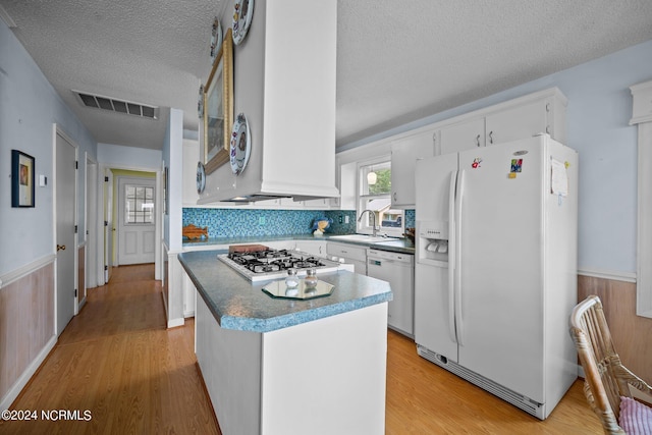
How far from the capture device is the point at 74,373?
7.44 ft

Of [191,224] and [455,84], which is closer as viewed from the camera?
[455,84]

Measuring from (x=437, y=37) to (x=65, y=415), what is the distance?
346 cm

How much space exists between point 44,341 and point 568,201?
4431 millimetres

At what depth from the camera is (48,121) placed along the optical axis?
2611 millimetres

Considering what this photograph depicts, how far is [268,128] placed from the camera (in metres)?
1.22

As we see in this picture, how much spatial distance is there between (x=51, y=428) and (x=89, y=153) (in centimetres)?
374

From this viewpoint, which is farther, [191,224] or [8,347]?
[191,224]

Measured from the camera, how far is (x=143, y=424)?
68.3 inches

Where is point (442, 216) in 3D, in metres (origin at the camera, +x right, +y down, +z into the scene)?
(0.97, -0.01, 2.38)

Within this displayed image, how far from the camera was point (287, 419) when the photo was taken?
1.14 metres

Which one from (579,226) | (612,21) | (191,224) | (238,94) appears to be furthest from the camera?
(191,224)

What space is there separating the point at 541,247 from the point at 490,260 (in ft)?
1.05

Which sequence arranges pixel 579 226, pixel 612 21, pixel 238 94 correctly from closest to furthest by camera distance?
pixel 238 94, pixel 612 21, pixel 579 226

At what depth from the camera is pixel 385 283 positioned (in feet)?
4.80

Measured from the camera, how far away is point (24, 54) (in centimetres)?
213

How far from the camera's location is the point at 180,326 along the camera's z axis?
322 cm

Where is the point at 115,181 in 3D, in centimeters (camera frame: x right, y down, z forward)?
(-487, -82, 660)

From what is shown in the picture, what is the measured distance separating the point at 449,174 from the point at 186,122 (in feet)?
10.8

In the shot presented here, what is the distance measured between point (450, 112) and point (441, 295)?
2055 millimetres

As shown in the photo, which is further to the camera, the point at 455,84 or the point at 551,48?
the point at 455,84

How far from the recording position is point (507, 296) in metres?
1.94

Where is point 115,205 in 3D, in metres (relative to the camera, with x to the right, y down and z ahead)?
(-4.83, -0.28, 6.55)
